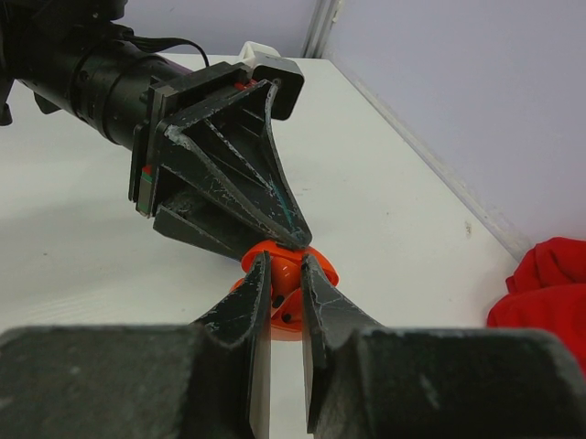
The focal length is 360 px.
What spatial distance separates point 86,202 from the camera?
345mm

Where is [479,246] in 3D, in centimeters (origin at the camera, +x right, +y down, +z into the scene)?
(25.0, 3.5, 47.6)

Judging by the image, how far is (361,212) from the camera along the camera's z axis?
0.451 meters

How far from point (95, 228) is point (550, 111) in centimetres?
51.1

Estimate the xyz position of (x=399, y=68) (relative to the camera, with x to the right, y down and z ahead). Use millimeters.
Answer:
(176, -251, 585)

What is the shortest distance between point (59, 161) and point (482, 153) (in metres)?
0.523

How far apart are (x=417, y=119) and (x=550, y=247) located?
27.8cm

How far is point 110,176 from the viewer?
37.3 cm

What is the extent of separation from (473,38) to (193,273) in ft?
1.526

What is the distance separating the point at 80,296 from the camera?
0.939ft

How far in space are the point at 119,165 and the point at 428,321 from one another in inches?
14.53

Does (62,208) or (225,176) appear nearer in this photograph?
(225,176)

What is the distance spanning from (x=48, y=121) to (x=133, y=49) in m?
0.270

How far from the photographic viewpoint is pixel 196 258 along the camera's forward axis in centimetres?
34.0

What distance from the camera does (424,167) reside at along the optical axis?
0.562 m

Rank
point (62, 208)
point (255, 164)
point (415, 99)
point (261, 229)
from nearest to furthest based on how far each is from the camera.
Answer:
point (261, 229)
point (255, 164)
point (62, 208)
point (415, 99)

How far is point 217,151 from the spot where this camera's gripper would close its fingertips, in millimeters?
68

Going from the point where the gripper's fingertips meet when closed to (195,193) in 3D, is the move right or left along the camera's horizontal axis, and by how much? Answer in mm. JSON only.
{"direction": "left", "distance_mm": 49}

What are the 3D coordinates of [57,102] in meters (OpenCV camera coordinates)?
(-0.139, -0.070, 0.209)

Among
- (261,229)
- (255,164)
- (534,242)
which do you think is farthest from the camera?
(534,242)

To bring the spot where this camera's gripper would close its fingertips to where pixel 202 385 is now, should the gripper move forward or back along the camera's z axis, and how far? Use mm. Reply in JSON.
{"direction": "back", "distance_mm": 109}

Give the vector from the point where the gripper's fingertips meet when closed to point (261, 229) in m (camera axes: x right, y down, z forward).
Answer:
(-0.013, -0.013, 0.015)

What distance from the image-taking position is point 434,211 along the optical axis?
1.628ft

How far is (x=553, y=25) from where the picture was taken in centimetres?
39.6

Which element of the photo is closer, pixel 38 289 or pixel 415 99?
pixel 38 289

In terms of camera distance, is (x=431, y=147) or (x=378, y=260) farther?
(x=431, y=147)

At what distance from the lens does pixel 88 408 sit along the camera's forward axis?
3.0 cm
